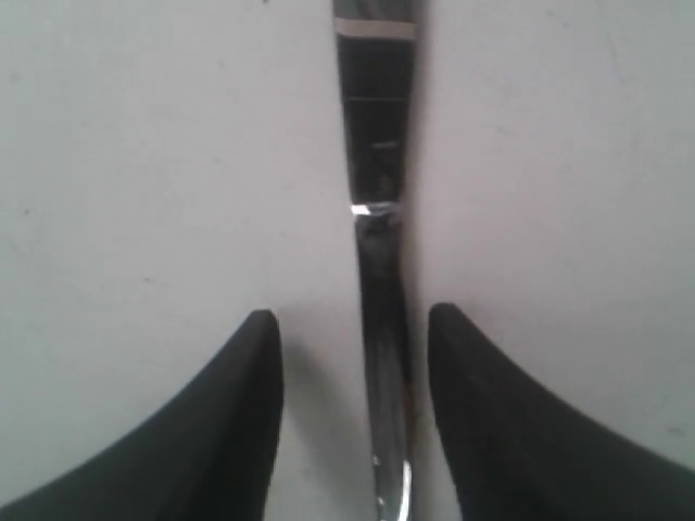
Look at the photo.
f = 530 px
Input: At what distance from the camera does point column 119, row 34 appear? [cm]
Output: ~10.7 cm
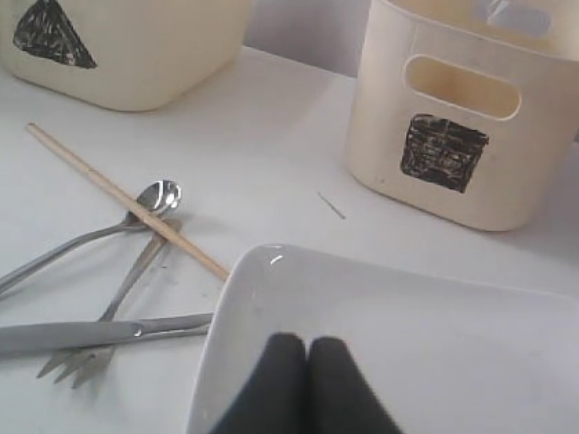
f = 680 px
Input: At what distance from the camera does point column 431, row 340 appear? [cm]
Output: ~38.8 cm
